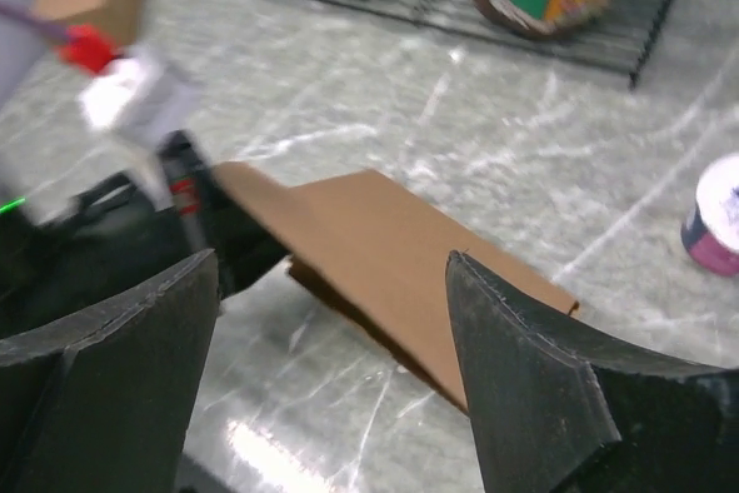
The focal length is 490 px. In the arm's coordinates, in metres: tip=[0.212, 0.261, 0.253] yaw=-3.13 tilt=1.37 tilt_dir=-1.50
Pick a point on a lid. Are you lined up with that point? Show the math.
Lid: pixel (718, 187)
Going straight down, the gripper lands at: (390, 333)
Gap right in the image ≈ 0.192 m
Gap up in the image ≈ 0.097 m
Image right, in the arm's axes = (cos(yaw), sin(yaw)) = (cos(-3.13), sin(-3.13)) = (-1.000, -0.012)
Image up, in the arm's axes = (-sin(yaw), cos(yaw)) = (0.012, -1.000)
Move = gap right · image right + gap up · image up = 0.192 · (-1.000, -0.012) + 0.097 · (0.012, -1.000) = (-0.191, -0.099) m
Goal = tip + move = (0.212, 0.261) + (-0.191, -0.099) = (0.021, 0.162) m
Length of the move = √((-0.191)² + (-0.099)²) = 0.215 m
Lined up (within 0.02 m)? 0.215 ≥ 0.02, so no
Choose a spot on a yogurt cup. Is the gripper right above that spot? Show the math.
Yogurt cup: pixel (709, 230)
Going straight down, the gripper lands at: (390, 333)
Gap right in the image ≈ 0.180 m
Gap up in the image ≈ 0.070 m
Image right, in the arm's axes = (cos(yaw), sin(yaw)) = (cos(-3.13), sin(-3.13)) = (-1.000, -0.012)
Image up, in the arm's axes = (-sin(yaw), cos(yaw)) = (0.012, -1.000)
Move = gap right · image right + gap up · image up = 0.180 · (-1.000, -0.012) + 0.070 · (0.012, -1.000) = (-0.179, -0.072) m
Goal = tip + move = (0.212, 0.261) + (-0.179, -0.072) = (0.033, 0.189) m
Length of the move = √((-0.179)² + (-0.072)²) = 0.193 m
Lined up (within 0.02 m)? 0.193 ≥ 0.02, so no
